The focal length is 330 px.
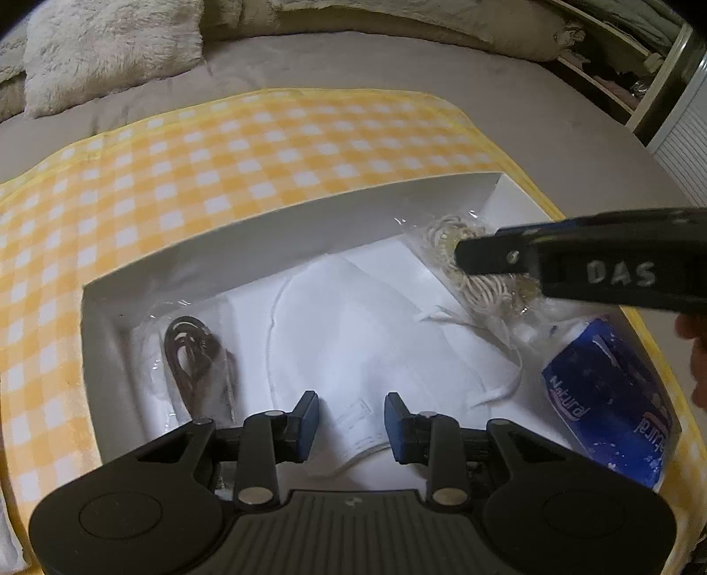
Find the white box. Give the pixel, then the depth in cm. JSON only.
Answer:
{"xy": [283, 248], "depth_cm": 19.4}

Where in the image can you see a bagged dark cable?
(190, 354)

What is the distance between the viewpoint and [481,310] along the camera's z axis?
0.202 meters

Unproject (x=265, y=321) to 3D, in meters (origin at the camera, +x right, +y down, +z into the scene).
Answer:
(-0.051, 0.001, 0.189)

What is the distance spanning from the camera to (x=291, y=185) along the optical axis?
10.04 inches

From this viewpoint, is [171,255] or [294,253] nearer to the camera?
[171,255]

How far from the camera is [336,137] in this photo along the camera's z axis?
301 millimetres

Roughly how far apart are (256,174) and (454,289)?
188mm

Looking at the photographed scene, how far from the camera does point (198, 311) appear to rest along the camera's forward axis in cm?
18.2

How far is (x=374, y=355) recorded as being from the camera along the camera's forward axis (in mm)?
182

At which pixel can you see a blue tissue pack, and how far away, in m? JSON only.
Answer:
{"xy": [610, 398], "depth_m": 0.144}

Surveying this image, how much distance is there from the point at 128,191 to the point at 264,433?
267 mm

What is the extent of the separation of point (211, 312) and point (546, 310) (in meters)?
0.212

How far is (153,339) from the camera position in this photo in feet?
0.556

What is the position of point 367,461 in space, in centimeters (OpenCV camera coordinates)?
(0.8, 7.3, 16.0)

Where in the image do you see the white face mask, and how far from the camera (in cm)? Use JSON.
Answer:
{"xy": [354, 336], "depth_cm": 18.7}

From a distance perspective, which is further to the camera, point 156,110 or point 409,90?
point 409,90

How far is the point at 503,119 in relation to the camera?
17.08 inches

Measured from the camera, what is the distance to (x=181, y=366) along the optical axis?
14.7 centimetres

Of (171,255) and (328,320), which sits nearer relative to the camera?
(171,255)

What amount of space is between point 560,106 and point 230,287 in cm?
91.7
